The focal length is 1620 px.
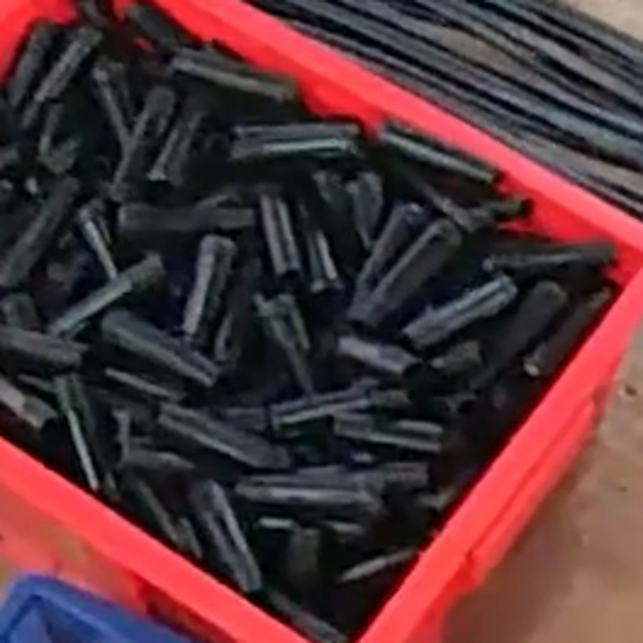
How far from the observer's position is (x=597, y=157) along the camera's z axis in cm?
104.9

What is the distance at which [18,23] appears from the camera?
3.128 feet

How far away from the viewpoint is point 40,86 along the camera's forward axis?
3.070 feet

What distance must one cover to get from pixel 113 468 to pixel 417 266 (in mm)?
194

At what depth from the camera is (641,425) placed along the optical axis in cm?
95.6

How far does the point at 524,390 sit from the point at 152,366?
0.191m

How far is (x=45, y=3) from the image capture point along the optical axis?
95.2cm

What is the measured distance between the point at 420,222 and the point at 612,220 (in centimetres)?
10.3

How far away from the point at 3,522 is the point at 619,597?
34.4cm

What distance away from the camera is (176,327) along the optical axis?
2.788 ft

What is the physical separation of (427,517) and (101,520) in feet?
0.506

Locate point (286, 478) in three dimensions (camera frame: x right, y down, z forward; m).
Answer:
(-0.017, 0.075, 0.793)

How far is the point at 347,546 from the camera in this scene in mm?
794

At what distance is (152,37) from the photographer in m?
0.932

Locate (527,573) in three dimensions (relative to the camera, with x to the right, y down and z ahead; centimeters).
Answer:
(11.5, 14.0, 91.1)

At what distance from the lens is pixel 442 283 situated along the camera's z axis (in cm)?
85.3

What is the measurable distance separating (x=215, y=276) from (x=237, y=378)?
6.0 centimetres

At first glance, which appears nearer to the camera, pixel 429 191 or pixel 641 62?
pixel 429 191

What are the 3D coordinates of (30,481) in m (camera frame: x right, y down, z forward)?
(-0.136, 0.074, 0.774)

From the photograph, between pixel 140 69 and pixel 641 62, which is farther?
pixel 641 62
